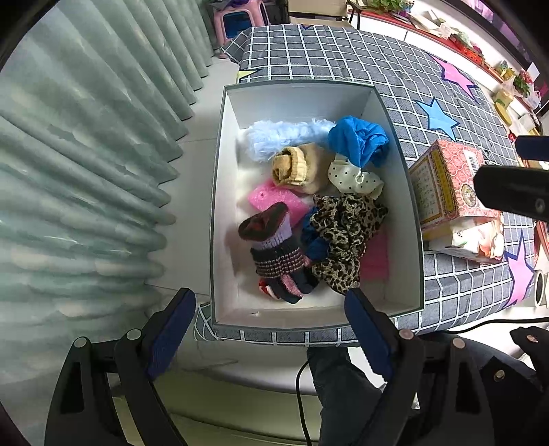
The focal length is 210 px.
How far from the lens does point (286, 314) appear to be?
0.225 m

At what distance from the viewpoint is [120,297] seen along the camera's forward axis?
0.605 metres

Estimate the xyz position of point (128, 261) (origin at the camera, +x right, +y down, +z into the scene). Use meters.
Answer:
(-0.536, 0.108, 0.668)

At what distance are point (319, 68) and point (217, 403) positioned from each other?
3.229 ft

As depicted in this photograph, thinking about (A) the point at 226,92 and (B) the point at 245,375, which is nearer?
(A) the point at 226,92

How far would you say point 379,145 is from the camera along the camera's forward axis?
19.1cm

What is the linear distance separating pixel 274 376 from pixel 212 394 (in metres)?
0.258

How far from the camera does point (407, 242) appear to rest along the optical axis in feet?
0.612

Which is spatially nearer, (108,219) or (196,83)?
(108,219)

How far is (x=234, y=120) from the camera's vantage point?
0.275m

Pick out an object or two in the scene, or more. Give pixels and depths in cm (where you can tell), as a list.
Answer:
- pink sponge (274, 201)
- red patterned carton (446, 185): 13.3 cm
- leopard-print cloth (343, 233): 19.4 cm
- rolled beige sock (294, 166): 22.8 cm
- dotted cream cloth (353, 178): 22.0 cm
- floral packet (473, 240)

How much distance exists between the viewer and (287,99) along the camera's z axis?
24.7cm

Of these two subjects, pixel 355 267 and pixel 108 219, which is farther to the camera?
pixel 108 219

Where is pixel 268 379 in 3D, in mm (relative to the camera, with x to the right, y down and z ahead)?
(-4, 588, 699)

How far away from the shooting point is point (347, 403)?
0.865 feet

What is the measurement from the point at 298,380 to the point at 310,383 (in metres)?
0.060

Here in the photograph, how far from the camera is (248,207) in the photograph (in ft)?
0.922

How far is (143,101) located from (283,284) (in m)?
0.874
